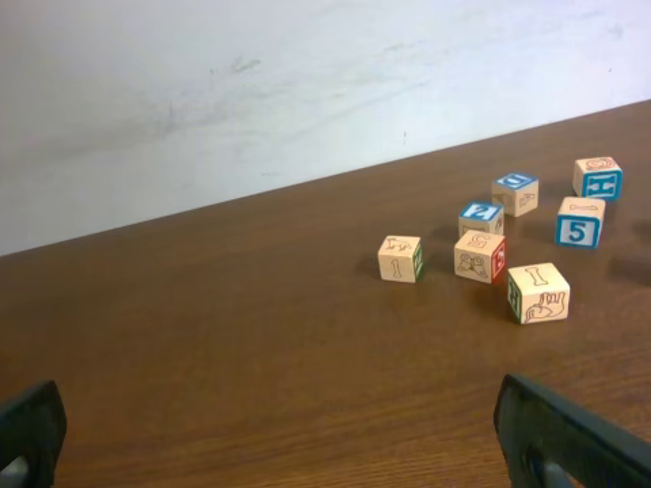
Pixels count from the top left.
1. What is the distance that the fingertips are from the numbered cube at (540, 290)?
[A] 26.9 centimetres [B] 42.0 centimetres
A
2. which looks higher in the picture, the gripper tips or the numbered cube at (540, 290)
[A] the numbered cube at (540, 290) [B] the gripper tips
A
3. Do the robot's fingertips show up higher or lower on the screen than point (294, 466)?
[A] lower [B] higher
B
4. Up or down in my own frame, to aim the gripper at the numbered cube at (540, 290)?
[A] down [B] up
A
